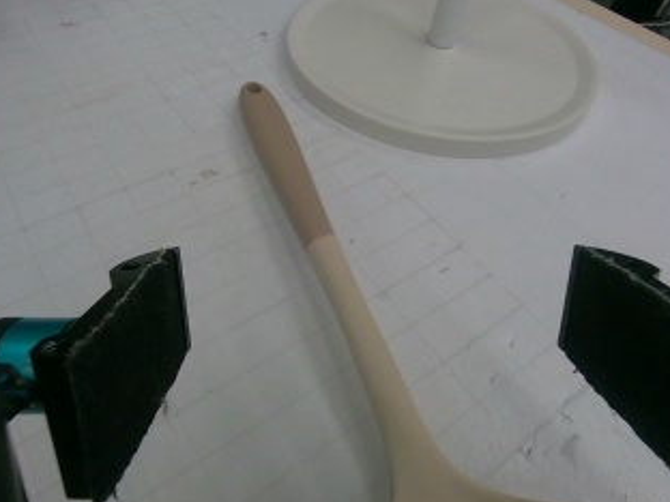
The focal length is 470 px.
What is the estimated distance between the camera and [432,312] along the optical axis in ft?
0.65

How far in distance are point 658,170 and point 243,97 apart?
0.24 metres

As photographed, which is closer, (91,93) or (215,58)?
(91,93)

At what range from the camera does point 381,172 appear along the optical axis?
24.9 cm

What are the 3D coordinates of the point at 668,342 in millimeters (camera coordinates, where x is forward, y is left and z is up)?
(74, -52, -14)

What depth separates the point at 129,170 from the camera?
0.23 m

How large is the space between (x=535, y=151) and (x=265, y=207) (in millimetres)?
159

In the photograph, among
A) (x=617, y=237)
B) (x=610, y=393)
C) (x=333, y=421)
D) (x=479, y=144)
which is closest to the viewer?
(x=610, y=393)

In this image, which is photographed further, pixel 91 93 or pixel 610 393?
pixel 91 93

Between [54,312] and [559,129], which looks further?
[559,129]

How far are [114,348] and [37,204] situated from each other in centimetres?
18.5

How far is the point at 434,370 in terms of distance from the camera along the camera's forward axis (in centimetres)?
18.2

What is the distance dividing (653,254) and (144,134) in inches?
10.53

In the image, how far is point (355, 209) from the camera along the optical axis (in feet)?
0.76

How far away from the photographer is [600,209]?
0.803 feet

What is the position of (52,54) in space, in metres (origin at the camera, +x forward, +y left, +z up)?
(0.292, 0.181, 0.126)

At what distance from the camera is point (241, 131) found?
0.26 m

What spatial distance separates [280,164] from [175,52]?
13.9 centimetres

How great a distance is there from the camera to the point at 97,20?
0.32 metres

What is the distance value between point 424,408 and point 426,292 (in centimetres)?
5.2

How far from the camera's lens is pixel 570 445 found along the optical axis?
6.62 inches

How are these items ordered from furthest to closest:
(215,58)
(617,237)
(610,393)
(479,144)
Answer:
(215,58)
(479,144)
(617,237)
(610,393)

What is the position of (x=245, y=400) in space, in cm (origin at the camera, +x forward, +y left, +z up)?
(16.7, 3.2, -5.4)
